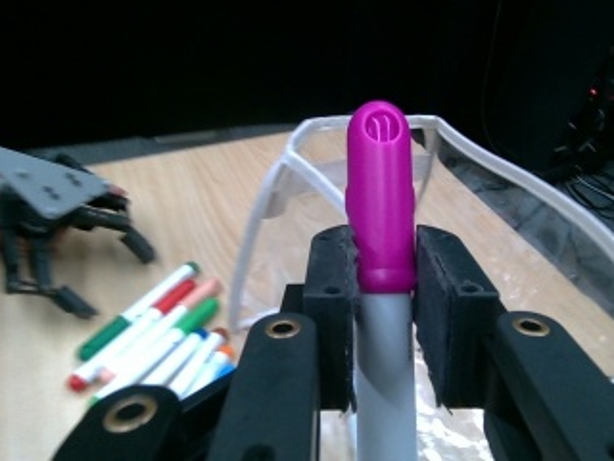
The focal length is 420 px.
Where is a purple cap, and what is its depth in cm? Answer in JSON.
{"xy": [378, 137], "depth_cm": 11.7}
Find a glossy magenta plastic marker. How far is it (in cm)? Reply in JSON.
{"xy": [380, 198], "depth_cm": 10.3}
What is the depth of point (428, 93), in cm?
153.0
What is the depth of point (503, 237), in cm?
56.0
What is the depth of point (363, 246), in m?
0.10
